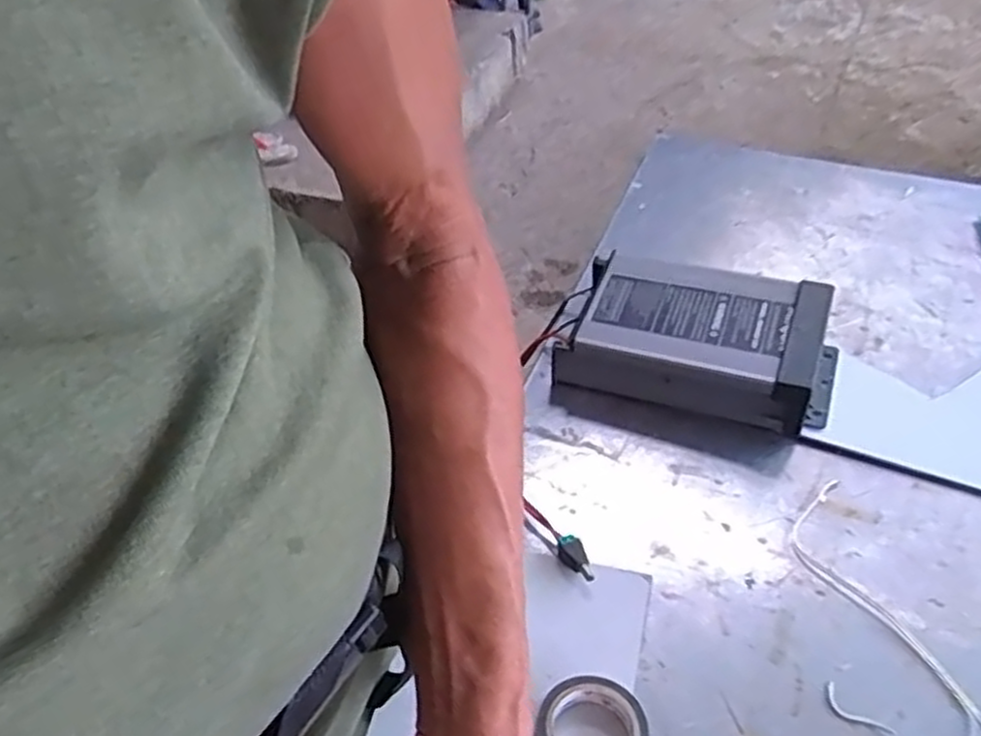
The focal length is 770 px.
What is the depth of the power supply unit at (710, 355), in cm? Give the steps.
Edge pixels: (584, 309), (820, 364)
True span: about 17.9 cm
Span in the image = sqrt((820 - 584)^2 + (364 - 309)^2) = 242 px
Depth = focal length * true span / span in the image = 770 * 17.9 / 242 = 57.0 cm
